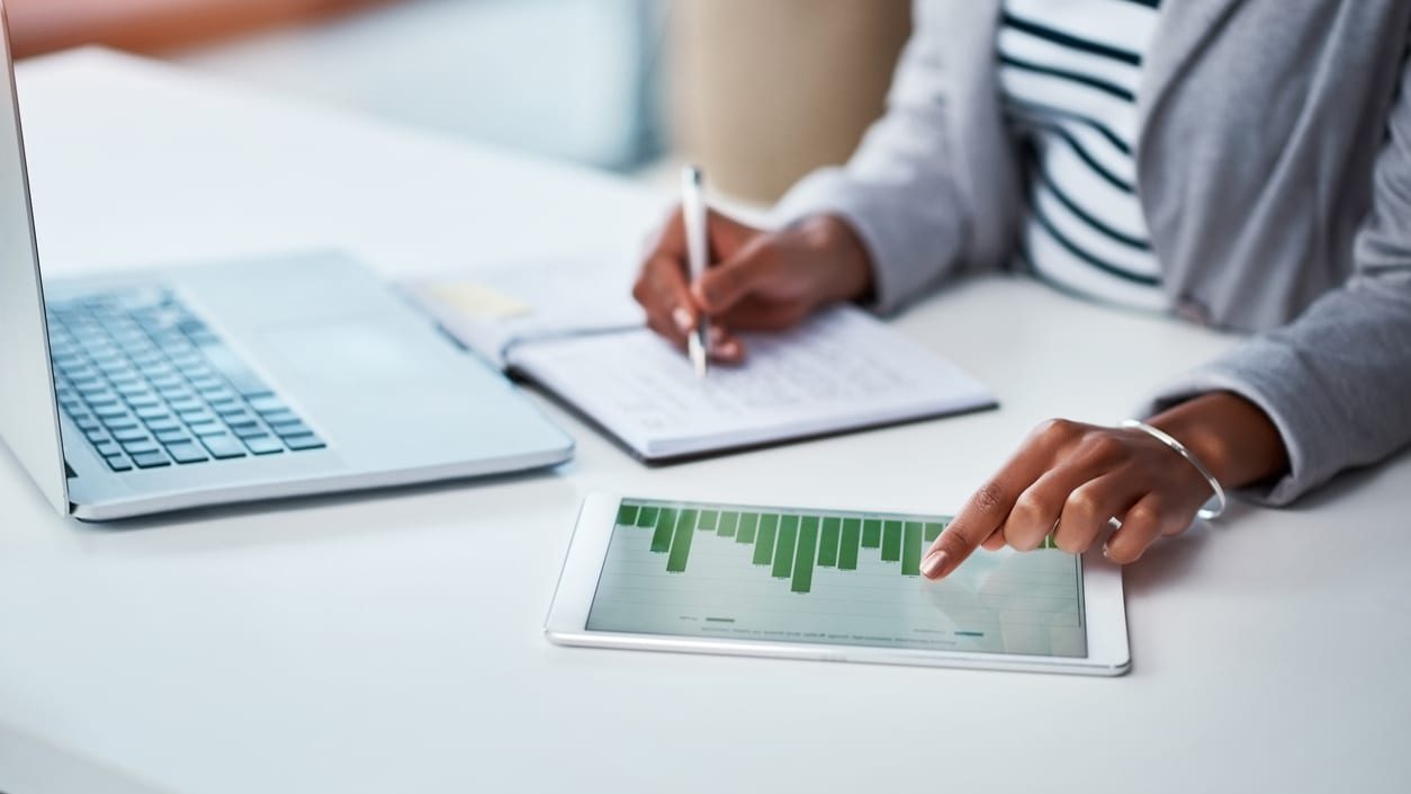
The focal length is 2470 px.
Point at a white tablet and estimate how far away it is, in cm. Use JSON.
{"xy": [828, 592], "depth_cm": 102.7}
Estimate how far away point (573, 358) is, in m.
1.230
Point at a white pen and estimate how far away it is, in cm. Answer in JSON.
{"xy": [695, 253], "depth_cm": 127.8}
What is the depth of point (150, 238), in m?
1.431
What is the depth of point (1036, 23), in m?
1.352
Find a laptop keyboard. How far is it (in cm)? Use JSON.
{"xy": [161, 384], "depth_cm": 116.6}
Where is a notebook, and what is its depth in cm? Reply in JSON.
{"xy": [666, 389], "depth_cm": 120.2}
